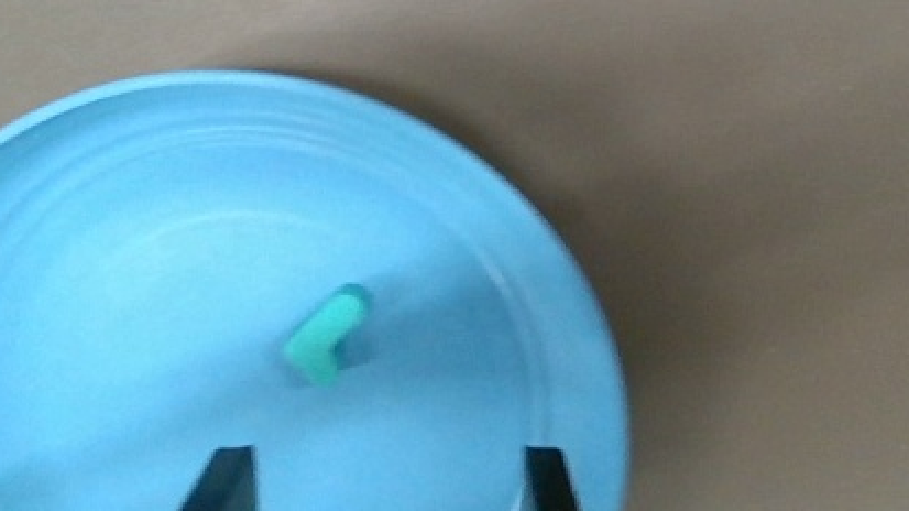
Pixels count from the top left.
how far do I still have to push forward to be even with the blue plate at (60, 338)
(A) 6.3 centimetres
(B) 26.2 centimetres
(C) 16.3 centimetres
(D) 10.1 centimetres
A
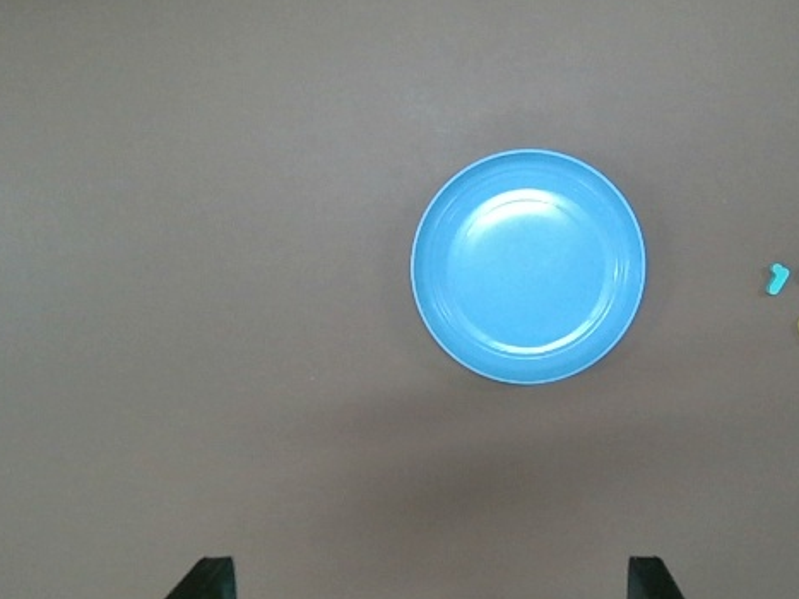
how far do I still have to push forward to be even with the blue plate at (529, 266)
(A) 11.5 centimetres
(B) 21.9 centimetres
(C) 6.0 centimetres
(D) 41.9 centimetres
D
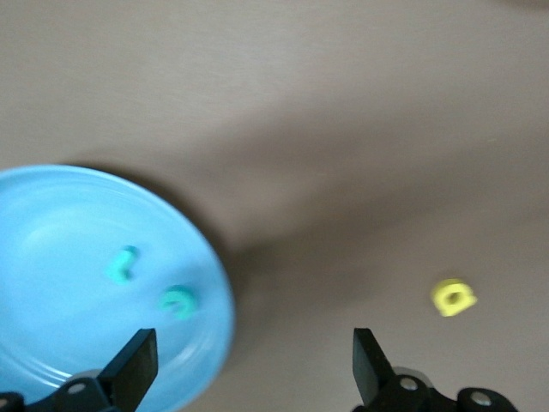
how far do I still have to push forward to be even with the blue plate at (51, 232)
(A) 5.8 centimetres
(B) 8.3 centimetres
A
